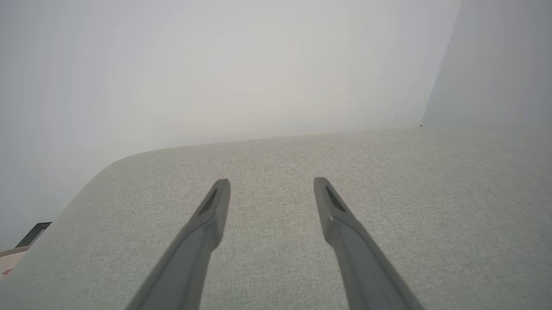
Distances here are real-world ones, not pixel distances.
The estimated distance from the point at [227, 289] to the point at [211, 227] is 15 cm.
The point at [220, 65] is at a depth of 55 cm.
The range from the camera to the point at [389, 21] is 54 cm.
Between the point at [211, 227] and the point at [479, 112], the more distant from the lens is the point at [479, 112].
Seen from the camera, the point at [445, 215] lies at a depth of 24 cm.
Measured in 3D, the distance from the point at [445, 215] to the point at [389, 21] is 52 cm.
